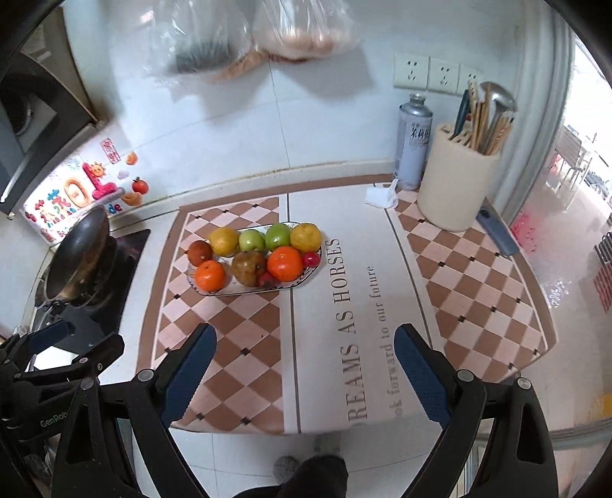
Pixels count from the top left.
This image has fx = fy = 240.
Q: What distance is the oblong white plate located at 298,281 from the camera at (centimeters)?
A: Its depth is about 41.2 centimeters.
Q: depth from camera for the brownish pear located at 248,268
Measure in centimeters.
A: 39.2 centimeters.
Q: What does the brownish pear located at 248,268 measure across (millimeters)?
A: Best guess: 62 millimeters.
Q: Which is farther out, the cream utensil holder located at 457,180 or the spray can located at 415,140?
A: That would be the spray can.
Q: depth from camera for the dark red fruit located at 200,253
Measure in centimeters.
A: I'd say 43.1 centimeters.
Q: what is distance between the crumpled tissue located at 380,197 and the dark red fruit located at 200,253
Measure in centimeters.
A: Straight line: 41.7 centimeters.
